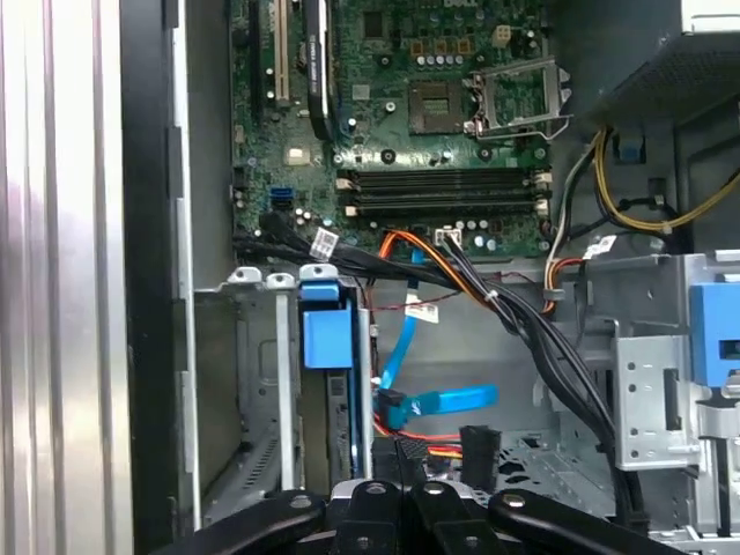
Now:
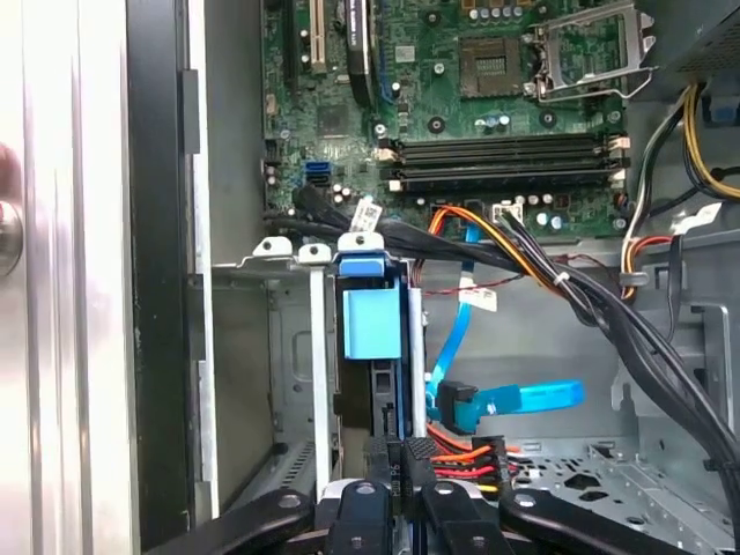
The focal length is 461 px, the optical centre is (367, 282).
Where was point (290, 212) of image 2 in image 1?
[257, 232]
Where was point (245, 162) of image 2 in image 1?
[216, 187]
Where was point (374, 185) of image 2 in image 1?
[332, 209]
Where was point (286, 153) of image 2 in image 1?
[252, 178]
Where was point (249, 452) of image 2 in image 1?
[219, 450]
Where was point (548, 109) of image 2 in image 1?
[485, 145]
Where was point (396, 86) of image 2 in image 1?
[352, 121]
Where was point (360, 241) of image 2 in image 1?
[318, 270]
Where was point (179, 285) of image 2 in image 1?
[166, 308]
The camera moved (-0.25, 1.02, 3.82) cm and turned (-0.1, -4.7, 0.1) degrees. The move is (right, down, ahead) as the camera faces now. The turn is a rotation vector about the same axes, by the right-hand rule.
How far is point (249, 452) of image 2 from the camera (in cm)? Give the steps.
Same point in image 1: (219, 450)
Lens distortion: small
With the camera's turn undone = (219, 450) rotated by (0.1, 4.7, -0.1) degrees = (260, 446)
Shift in x = 260 - 249 = 11 px
Pixels from centre = 260 - 367 = -107 px
Depth = (focal length · move right - pixels from centre · move ahead) / shift = (461 · (-0.25) - (-107) · 3.82) / 11 = (-115.25 - (-408.74)) / 11 = 293.49 / 11 = 26.7 cm
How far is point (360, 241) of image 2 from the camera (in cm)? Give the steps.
Same point in image 1: (318, 270)
Lens distortion: small
With the camera's turn undone = (318, 270) rotated by (0.1, 4.7, -0.1) degrees = (356, 269)
Shift in y = 269 - 241 = 28 px
Pixels from centre = 269 - 282 = -13 px
Depth = (focal length · move down - pixels from centre · move ahead) / shift = (461 · 1.02 - (-13) · 3.82) / 28 = (470.22 - (-49.66)) / 28 = 519.88 / 28 = 18.6 cm
